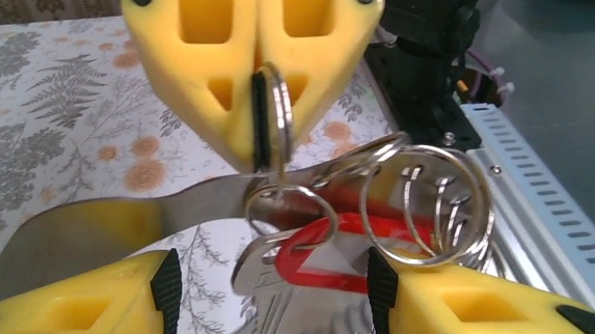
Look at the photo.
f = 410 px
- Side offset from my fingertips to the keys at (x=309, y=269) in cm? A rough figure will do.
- Right 1 centimeter
